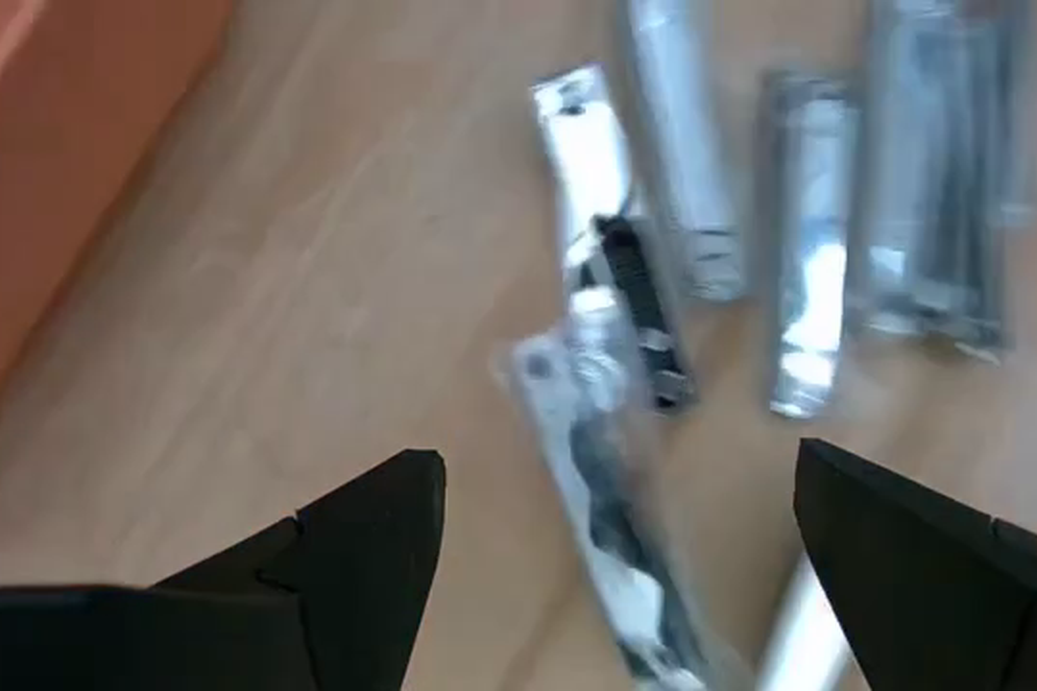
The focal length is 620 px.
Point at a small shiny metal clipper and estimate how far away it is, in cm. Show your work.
Position in the image: (613, 246)
Endpoints: (561, 252), (659, 233)
Span in the image = sqrt((659 - 561)^2 + (252 - 233)^2) = 100 px
True span ≈ 2.4 cm
Depth = focal length * true span / span in the image = 620 * 2.4 / 100 = 14.9 cm
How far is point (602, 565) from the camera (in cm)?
14.5
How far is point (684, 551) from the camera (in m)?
0.15
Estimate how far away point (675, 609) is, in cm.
14.3
